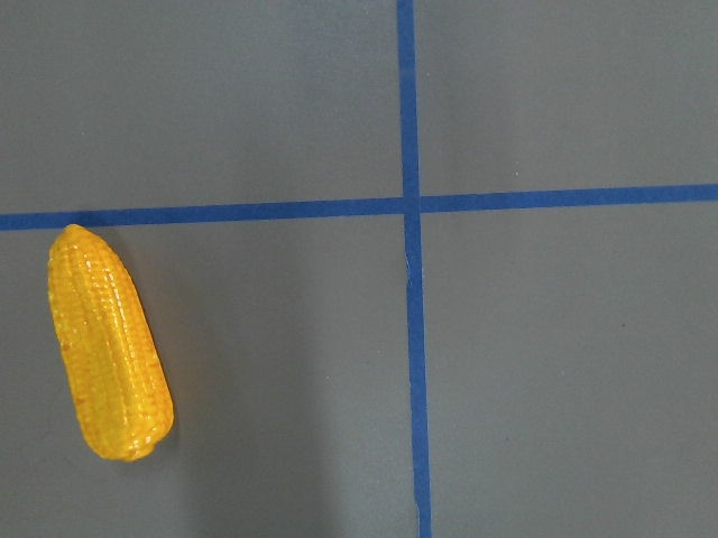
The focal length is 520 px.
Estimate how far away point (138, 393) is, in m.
0.284
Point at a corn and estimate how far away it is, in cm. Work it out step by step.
Position in the image: (118, 386)
Opposite edges: (68, 226), (139, 458)
Span in the image = √((139 − 68)² + (458 − 226)²) = 243 px
Physical span ≈ 13.7 cm
Depth = focal length × physical span / span in the image = 520 × 13.7 / 243 = 29.3 cm
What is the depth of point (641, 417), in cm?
31.8
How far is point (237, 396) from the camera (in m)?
0.321
